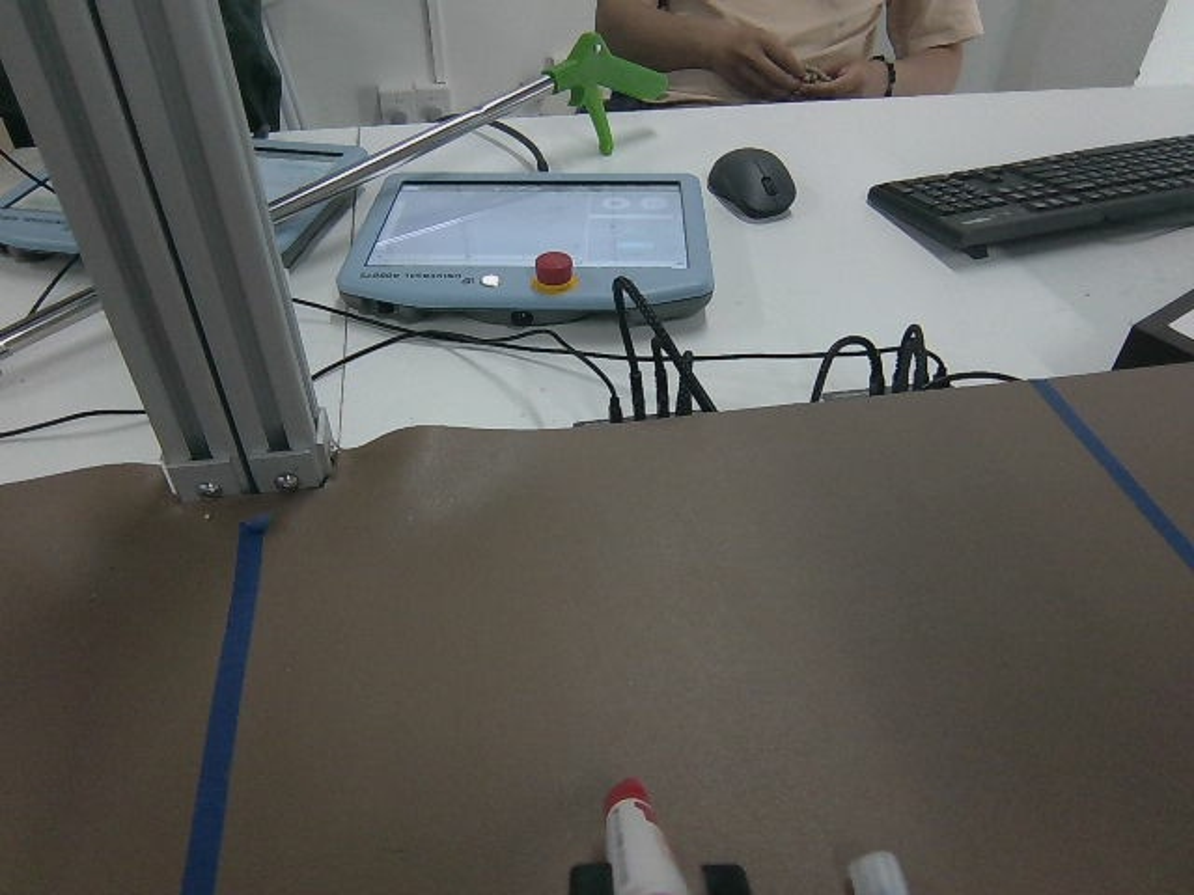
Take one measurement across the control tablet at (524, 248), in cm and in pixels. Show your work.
Real size ~ 29.8 cm
Opposite edges: (349, 251), (709, 246)
Apparent size = sqrt((709 - 349)**2 + (251 - 246)**2) = 360 px
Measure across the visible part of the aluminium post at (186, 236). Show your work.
Real size ~ 6.6 cm
Opposite edges: (85, 263), (269, 215)
Apparent size = sqrt((269 - 85)**2 + (263 - 215)**2) = 190 px
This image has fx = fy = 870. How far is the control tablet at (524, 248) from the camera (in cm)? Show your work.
Depth = focal length * real size / apparent size = 870 * 29.8 / 360 = 72.0 cm
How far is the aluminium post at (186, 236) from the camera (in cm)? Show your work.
Depth = focal length * real size / apparent size = 870 * 6.6 / 190 = 30.2 cm
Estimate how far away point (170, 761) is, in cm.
29.8
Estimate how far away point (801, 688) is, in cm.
32.3
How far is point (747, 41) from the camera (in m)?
1.242
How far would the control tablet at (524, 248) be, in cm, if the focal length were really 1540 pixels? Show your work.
Depth = focal length * real size / apparent size = 1540 * 29.8 / 360 = 127.5 cm
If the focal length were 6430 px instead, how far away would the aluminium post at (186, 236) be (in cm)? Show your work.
Depth = focal length * real size / apparent size = 6430 * 6.6 / 190 = 223.4 cm
